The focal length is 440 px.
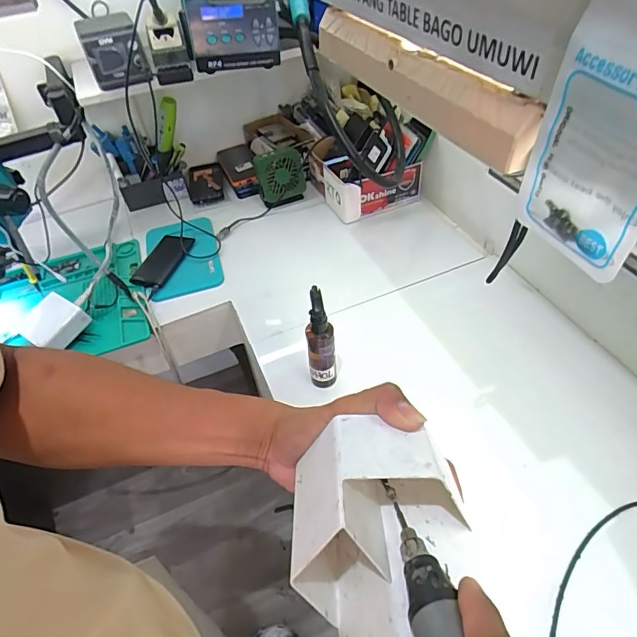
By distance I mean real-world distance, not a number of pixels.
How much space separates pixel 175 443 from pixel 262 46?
0.67 metres

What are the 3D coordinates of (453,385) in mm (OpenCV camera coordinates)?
(196, 97, 638)

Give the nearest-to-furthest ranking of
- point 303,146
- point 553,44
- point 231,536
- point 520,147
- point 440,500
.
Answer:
point 553,44, point 520,147, point 440,500, point 303,146, point 231,536

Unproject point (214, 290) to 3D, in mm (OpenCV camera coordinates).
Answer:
(-189, -50, 796)

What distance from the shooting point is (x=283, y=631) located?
1.07 metres

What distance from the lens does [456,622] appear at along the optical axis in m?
0.20

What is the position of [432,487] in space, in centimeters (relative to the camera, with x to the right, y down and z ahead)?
(7.8, 11.6, 30.2)

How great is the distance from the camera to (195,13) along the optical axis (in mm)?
670

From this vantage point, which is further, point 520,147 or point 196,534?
point 196,534

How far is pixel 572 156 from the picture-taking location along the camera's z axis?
0.24 metres

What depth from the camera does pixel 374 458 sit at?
265mm

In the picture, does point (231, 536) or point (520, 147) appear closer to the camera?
point (520, 147)

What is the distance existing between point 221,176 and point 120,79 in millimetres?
339

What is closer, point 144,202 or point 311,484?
point 311,484

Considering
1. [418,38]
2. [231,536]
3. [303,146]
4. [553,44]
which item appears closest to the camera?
[553,44]

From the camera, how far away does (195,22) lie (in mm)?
682

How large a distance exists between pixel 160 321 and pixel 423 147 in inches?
23.49

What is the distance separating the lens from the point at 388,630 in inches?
9.27

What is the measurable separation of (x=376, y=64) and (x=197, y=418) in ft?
1.08

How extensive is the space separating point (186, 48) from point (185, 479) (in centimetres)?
117.4

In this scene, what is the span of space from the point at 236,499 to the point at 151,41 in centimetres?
117.0

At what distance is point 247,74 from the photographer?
77.3cm

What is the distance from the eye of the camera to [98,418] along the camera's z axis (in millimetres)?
340
